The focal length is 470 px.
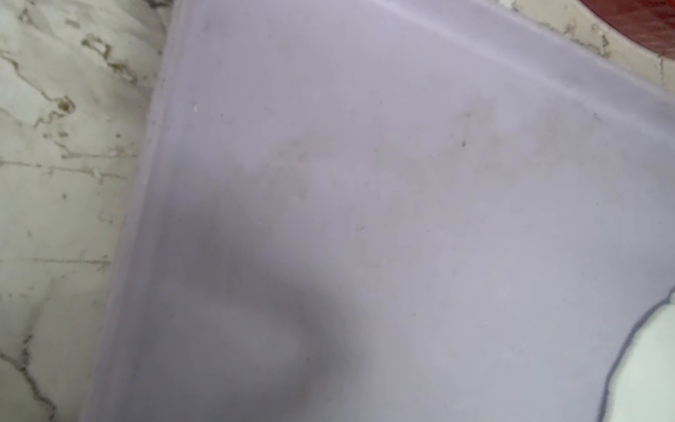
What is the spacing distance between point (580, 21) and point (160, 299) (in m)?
0.184

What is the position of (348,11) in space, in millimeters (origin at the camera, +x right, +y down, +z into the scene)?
(2, -52, 131)

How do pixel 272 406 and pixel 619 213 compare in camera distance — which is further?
pixel 619 213

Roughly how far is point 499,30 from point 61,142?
5.00 inches

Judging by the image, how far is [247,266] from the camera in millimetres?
110

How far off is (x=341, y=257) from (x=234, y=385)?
0.040 meters

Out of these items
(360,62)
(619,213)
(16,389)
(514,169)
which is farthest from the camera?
(619,213)

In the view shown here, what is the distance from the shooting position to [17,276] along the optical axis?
8.9 centimetres

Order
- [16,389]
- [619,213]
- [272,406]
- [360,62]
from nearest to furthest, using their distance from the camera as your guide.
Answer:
[16,389] → [272,406] → [360,62] → [619,213]

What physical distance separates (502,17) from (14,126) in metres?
0.135

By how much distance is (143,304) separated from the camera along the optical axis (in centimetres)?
9.7

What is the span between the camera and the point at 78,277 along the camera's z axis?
95 millimetres

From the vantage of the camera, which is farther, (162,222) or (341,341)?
(341,341)

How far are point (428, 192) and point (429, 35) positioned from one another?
0.044m

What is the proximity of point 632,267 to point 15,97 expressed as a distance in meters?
0.193

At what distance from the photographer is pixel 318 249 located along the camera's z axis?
121 mm

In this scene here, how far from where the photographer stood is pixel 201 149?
0.106 metres

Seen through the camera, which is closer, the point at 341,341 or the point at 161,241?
the point at 161,241

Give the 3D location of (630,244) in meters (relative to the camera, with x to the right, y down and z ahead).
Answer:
(0.096, 0.010, 0.180)

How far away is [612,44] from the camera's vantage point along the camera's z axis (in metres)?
0.207

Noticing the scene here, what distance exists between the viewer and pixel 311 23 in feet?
0.408

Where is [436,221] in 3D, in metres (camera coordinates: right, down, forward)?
(0.026, 0.003, 0.140)

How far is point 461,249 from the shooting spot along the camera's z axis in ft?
0.471
